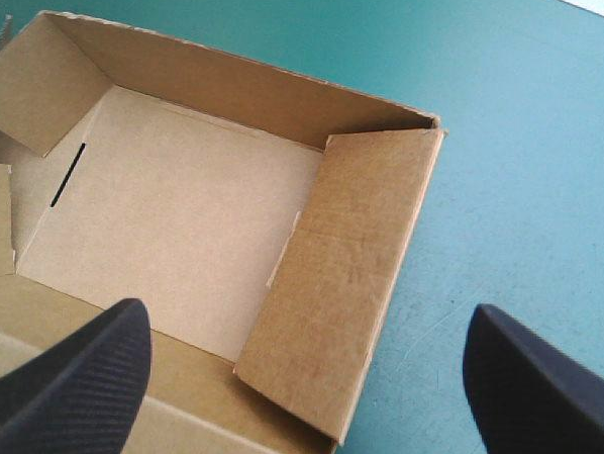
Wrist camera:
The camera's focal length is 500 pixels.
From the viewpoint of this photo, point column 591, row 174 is 16 inches away.
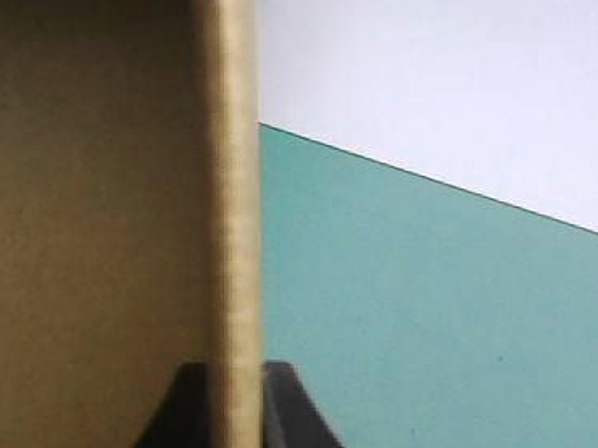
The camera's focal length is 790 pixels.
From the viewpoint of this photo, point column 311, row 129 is 27 inches away.
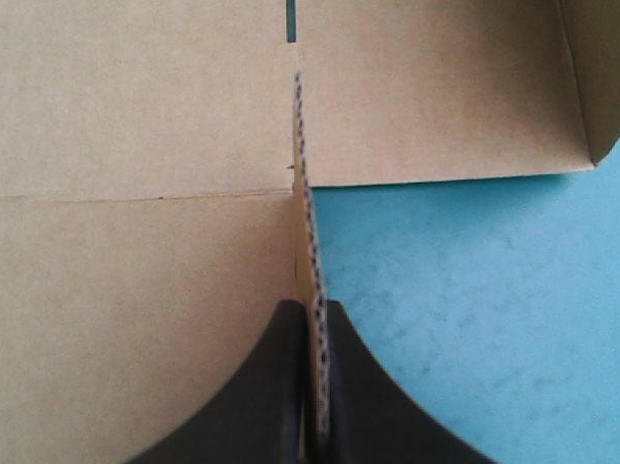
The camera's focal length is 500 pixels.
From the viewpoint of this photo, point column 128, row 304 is 7 inches away.
